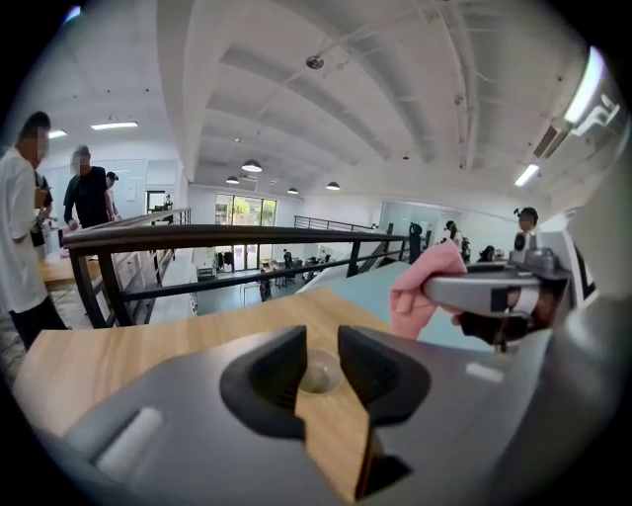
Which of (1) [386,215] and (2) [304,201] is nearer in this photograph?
(1) [386,215]

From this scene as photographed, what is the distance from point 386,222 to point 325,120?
4.370 m

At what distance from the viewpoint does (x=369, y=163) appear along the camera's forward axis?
5381mm

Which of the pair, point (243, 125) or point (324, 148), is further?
point (324, 148)

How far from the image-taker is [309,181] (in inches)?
290.11

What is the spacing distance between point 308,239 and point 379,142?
5.215 m

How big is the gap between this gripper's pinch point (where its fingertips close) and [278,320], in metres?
0.404

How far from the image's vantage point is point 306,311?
20.51 inches

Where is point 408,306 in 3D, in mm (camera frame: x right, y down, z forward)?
(91, 56, 135)

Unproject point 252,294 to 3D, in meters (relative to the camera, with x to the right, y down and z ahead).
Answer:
(-2.923, 1.812, 5.986)

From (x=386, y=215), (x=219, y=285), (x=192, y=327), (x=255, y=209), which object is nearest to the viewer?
(x=192, y=327)

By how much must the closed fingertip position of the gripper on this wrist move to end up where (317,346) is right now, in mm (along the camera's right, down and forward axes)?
(-15, 207, 261)

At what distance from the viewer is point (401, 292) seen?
140 mm

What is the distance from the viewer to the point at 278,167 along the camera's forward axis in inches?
254.04

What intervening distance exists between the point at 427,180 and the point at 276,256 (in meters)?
8.455

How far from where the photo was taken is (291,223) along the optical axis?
7950mm

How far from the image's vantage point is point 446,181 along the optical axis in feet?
12.470

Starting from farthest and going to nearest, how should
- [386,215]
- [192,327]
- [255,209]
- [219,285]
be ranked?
[255,209] > [386,215] > [219,285] > [192,327]

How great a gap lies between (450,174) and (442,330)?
5.786 meters

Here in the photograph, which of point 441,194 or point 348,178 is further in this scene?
point 348,178

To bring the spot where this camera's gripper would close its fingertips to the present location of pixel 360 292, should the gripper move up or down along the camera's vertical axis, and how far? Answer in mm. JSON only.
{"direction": "down", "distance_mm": 153}

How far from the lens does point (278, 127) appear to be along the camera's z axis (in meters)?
3.528

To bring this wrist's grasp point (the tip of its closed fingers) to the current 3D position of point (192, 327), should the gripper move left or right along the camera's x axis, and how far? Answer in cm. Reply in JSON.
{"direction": "left", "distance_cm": 37.3}

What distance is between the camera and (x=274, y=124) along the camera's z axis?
3380 mm

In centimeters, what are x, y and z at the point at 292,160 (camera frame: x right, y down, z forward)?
(-116.1, -390.7, 572.1)

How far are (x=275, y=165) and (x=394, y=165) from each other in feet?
16.990

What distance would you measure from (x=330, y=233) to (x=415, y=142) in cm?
442.4
